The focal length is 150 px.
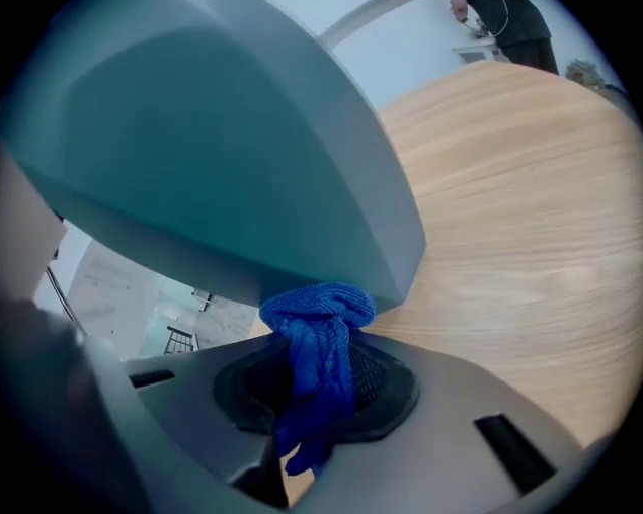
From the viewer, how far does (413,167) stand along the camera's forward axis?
0.19m

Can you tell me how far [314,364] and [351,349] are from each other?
0.02 metres

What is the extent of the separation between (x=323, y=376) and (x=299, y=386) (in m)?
0.02

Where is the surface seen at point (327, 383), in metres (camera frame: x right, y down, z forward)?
(0.004, 0.069, 0.070)

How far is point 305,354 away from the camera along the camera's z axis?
0.07m

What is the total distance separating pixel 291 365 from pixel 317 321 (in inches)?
1.17

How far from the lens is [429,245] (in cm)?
12.5

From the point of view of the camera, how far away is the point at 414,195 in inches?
6.42

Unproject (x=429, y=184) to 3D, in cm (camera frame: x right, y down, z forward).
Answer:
(13.1, -8.7, 15.3)

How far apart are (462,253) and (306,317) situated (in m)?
0.13

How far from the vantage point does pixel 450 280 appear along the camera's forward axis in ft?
0.34

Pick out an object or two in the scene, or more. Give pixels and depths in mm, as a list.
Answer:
- bunched blue cloth [318, 331]: 81 mm

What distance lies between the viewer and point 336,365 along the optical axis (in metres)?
0.07

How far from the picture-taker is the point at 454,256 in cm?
10.5

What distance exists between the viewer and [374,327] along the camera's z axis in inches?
5.68
